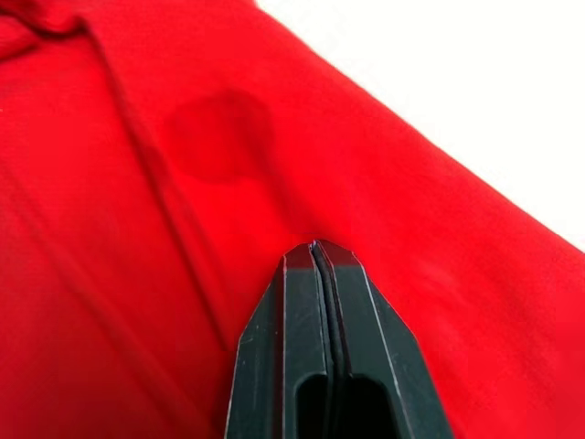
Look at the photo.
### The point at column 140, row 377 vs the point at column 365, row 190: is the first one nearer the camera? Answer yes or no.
yes

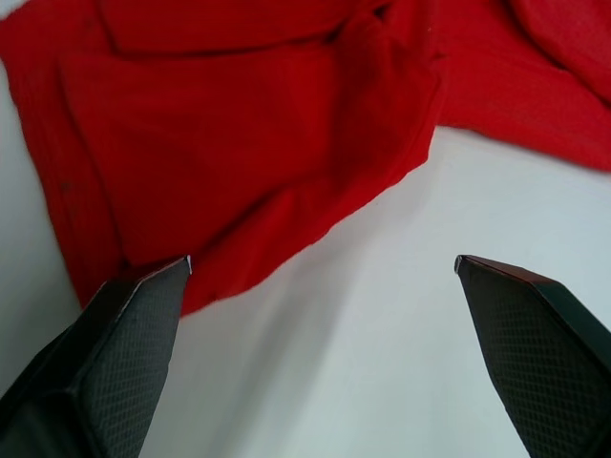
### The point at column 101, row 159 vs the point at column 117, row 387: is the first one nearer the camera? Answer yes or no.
no

